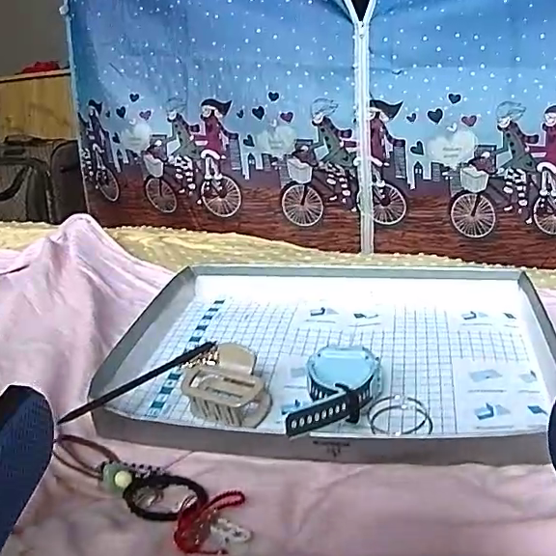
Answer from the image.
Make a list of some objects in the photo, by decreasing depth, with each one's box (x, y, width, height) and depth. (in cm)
- light blue watch: [285, 346, 94, 91], 41.6 cm
- red cord bracelet: [174, 490, 72, 65], 29.3 cm

